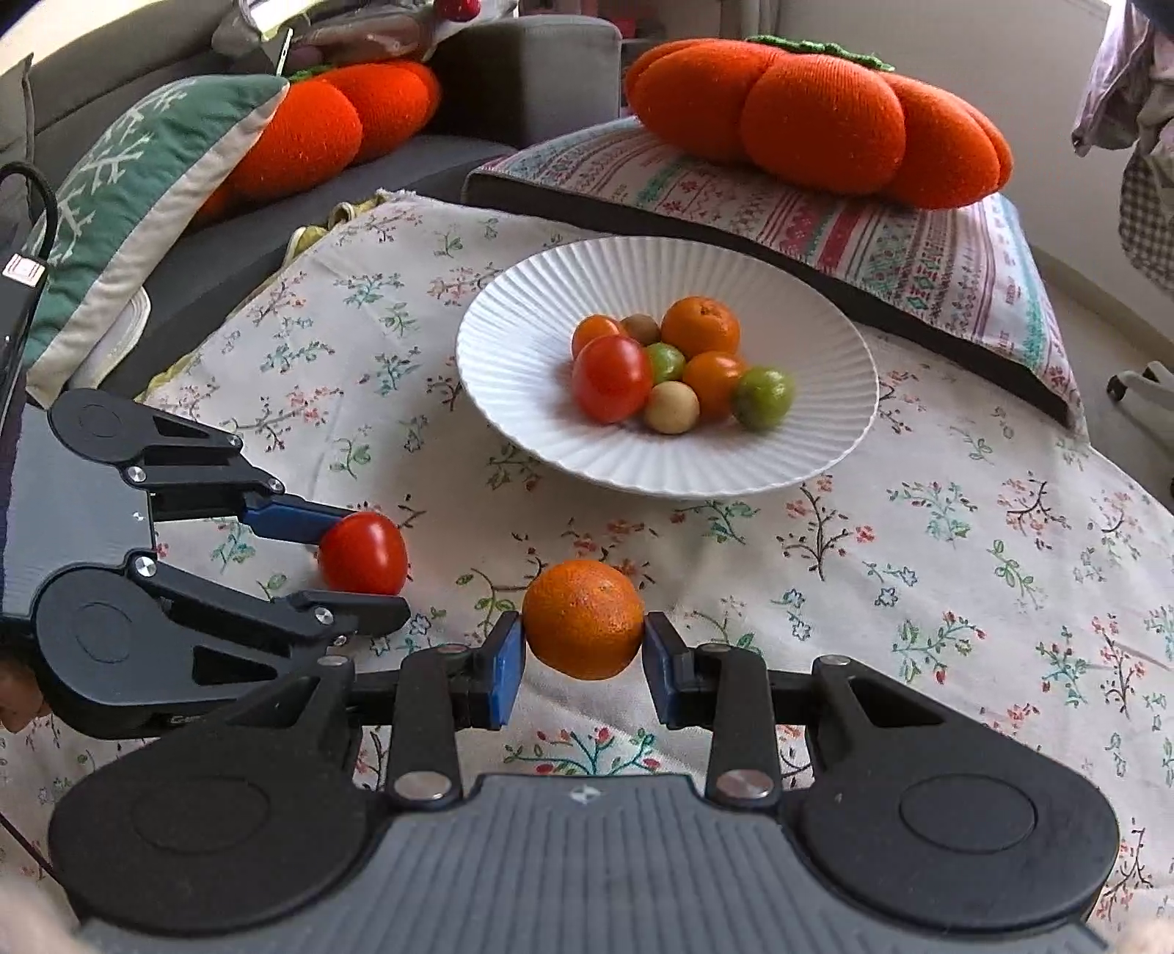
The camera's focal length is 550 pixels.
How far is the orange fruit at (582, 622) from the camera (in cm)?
14.3
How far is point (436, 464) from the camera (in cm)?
25.9
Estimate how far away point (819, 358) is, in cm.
26.5
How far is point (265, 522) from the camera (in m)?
0.18
